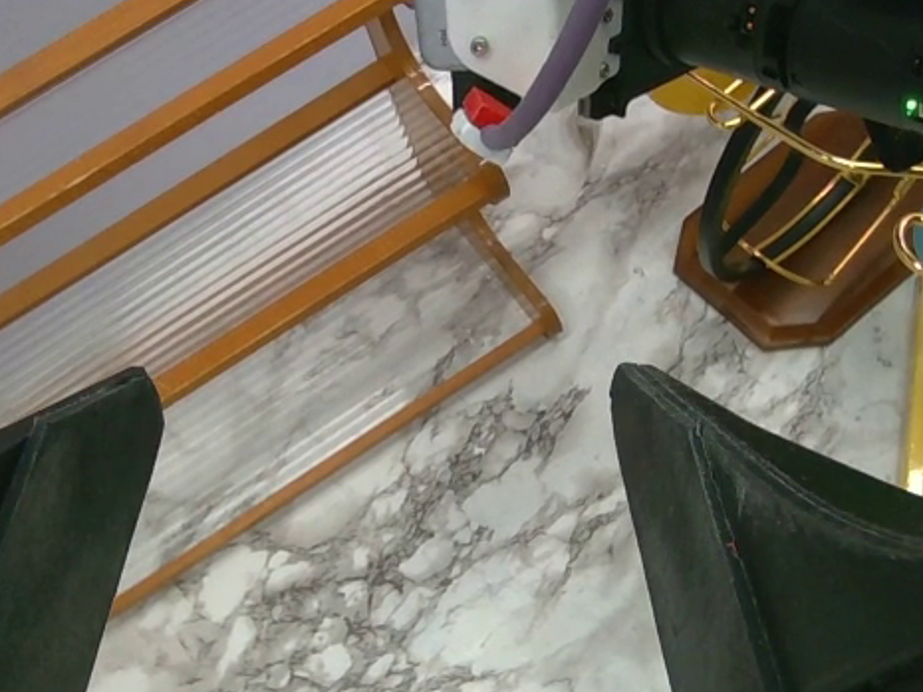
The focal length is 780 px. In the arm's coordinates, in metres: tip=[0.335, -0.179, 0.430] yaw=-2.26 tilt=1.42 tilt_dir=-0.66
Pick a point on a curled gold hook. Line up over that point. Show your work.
Curled gold hook: pixel (858, 167)
Where the gripper would land: (545, 637)
Error right in the picture ≈ 0.161 m
Error up in the picture ≈ 0.142 m
Picture right, in the arm's axes = (cos(yaw), sin(yaw)) = (cos(-2.26), sin(-2.26)) = (-0.636, -0.772)
Picture up, in the arm's axes = (-sin(yaw), cos(yaw)) = (0.772, -0.636)
Move = error right × picture right + error up × picture up = 0.161 × (-0.636, -0.772) + 0.142 × (0.772, -0.636) = (0.007, -0.215) m
Goal = tip + move = (0.335, -0.179) + (0.007, -0.215) = (0.342, -0.394) m
Distance to move = √(0.007² + (-0.215)²) = 0.215 m
Lined up already (within 0.02 m)? 0.215 ≥ 0.02, so no
